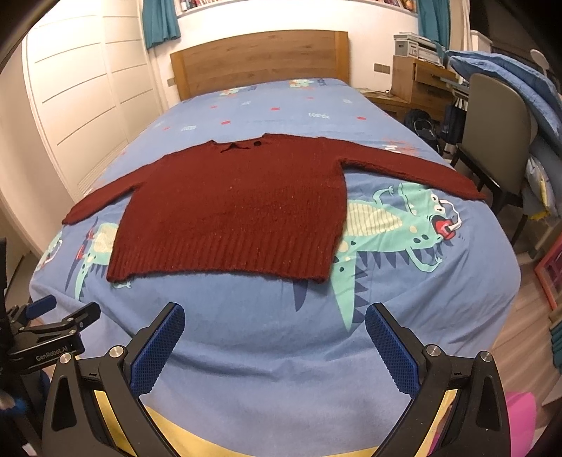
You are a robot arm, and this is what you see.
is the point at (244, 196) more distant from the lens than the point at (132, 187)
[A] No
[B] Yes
[A]
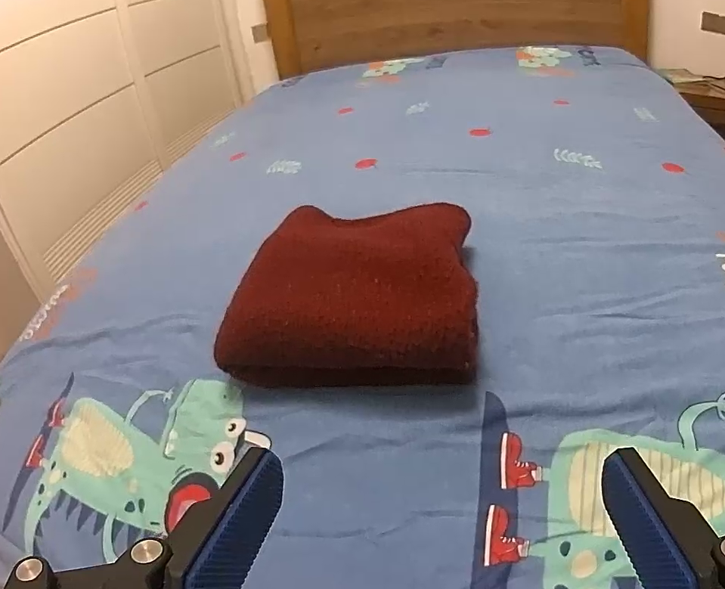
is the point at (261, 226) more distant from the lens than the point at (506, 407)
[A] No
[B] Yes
[B]
